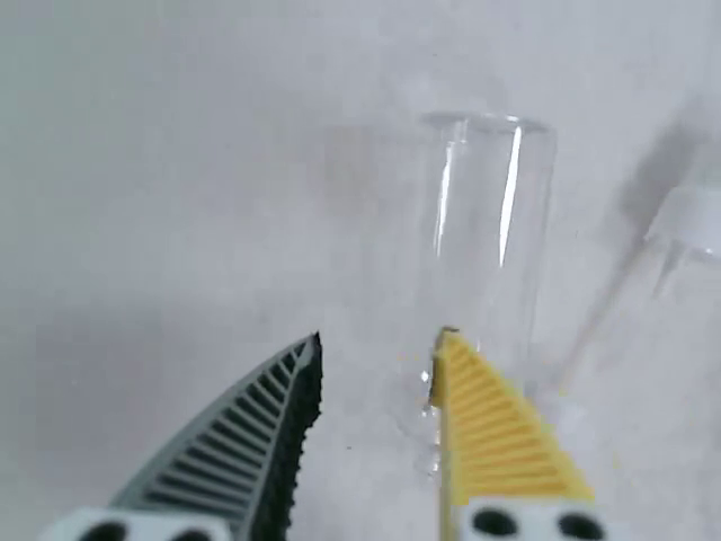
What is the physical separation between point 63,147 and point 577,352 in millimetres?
183

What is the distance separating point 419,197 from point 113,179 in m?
0.100

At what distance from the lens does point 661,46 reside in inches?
6.30

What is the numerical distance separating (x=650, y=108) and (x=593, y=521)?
0.139 metres

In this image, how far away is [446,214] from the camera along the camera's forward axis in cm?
16.9

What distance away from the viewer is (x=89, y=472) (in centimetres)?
18.5

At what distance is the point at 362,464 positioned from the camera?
0.601ft

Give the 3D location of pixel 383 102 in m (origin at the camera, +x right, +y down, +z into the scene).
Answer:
(0.010, -0.052, 0.163)

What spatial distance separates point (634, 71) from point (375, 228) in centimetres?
9.5

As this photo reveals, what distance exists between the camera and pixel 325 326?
0.175 metres

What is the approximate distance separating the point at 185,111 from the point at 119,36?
29 mm

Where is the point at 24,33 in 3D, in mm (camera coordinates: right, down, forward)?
(-100, -71, 156)

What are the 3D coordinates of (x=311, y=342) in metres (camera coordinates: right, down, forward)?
(-0.010, 0.019, 0.124)

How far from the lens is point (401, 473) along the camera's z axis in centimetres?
18.4

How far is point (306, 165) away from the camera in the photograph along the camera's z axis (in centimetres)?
16.7

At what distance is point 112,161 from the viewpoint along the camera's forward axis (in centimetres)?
16.6

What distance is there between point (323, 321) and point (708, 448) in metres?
0.144

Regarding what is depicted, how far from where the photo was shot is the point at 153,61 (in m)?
0.160
